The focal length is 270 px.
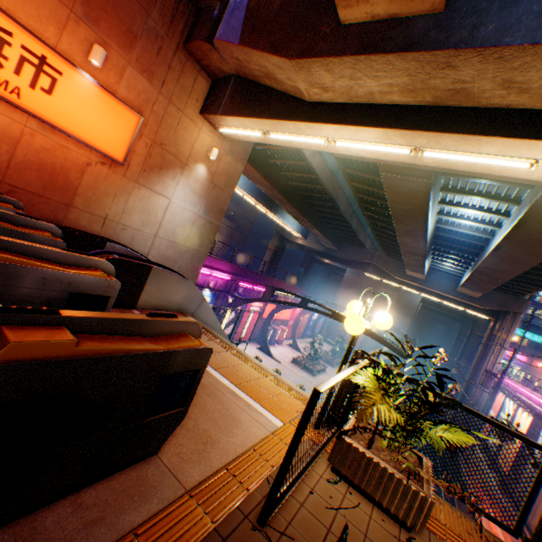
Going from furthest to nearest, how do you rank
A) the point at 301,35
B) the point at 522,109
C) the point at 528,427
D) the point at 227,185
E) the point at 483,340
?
1. the point at 483,340
2. the point at 528,427
3. the point at 227,185
4. the point at 301,35
5. the point at 522,109

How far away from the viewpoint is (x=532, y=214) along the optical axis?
33.8ft

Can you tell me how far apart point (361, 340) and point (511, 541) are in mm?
29831

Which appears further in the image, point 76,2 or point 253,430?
point 76,2

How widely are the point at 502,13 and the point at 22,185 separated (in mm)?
10804

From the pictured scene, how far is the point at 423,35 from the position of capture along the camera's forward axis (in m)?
5.14

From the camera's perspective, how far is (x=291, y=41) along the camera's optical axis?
6.71 metres

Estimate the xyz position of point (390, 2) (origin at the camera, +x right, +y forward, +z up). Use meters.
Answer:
(2.34, 5.30, 5.26)

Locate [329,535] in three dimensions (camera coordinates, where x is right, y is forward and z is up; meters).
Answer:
(0.51, 2.40, -2.34)

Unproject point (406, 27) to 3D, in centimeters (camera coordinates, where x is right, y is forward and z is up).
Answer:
(266, 534, 480)

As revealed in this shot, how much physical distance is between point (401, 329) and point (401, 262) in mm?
13302

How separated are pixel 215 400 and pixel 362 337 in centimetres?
4360

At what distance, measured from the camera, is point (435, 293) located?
3300cm

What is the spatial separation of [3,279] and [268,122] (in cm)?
818

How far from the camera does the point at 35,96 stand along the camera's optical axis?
6.48 m

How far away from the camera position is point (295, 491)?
8.95 feet

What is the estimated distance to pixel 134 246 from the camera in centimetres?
999

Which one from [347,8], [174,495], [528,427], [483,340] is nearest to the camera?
[174,495]

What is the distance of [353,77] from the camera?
6355 millimetres

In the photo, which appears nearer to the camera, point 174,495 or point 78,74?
point 174,495

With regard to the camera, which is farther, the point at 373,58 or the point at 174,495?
the point at 373,58

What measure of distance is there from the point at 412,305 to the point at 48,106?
45385 mm

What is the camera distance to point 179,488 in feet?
7.38
